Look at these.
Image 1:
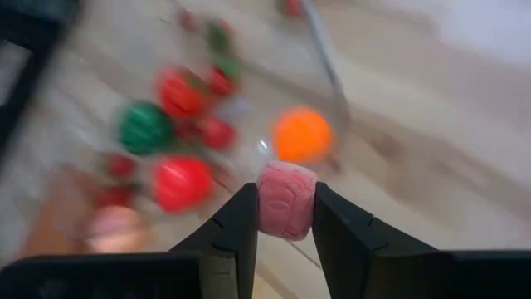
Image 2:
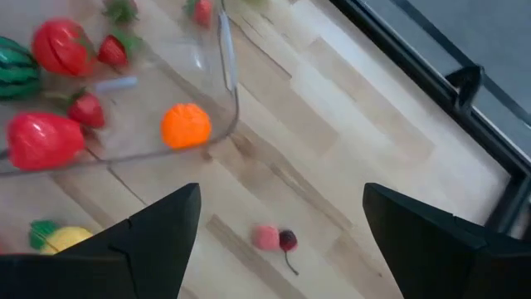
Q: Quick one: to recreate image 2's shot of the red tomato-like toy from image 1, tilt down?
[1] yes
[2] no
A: 1
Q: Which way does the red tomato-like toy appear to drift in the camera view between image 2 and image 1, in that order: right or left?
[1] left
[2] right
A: 2
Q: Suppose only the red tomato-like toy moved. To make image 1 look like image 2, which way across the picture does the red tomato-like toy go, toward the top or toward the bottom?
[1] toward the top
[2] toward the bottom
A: 1
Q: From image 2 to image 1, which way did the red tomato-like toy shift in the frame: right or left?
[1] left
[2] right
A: 2
